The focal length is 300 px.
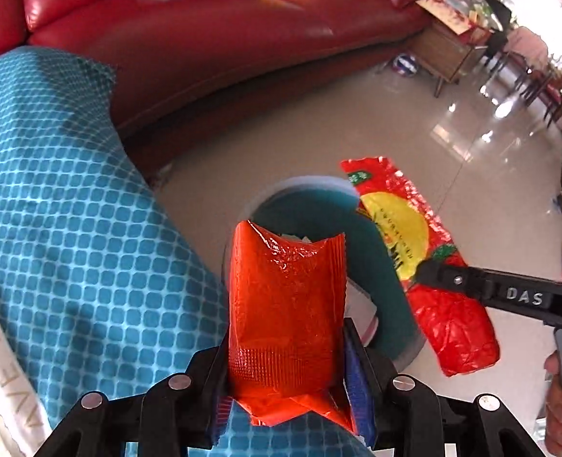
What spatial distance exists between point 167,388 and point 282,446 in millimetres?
116

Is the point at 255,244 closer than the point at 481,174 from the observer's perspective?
Yes

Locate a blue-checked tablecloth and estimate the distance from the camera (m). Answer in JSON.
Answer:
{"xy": [71, 249], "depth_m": 0.167}

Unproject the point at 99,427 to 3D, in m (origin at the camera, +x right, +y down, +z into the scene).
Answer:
(-0.044, 0.046, 0.048)

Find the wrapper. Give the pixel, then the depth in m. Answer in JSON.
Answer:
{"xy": [399, 225], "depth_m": 0.213}

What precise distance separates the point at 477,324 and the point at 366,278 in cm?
25.0

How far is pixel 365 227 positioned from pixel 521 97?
3.725 metres

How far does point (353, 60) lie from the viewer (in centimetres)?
97.5

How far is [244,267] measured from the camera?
0.096 meters

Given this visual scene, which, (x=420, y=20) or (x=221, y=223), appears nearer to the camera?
(x=221, y=223)

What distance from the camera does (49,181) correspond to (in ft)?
0.580

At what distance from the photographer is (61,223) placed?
169mm

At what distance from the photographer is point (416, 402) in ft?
0.194

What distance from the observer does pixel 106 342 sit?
15.0 cm

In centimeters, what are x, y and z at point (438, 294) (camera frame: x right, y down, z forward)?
(11.2, 4.5, 18.6)

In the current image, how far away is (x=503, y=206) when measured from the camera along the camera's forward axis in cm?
115.0

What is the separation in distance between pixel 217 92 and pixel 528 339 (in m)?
1.321

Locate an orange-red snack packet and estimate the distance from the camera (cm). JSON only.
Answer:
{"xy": [288, 297], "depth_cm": 9.5}

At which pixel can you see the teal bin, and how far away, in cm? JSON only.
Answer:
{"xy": [387, 288], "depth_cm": 37.8}

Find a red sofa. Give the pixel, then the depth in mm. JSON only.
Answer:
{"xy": [220, 32], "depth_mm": 529}

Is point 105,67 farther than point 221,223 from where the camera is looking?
No

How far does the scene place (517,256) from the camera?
1.002 meters
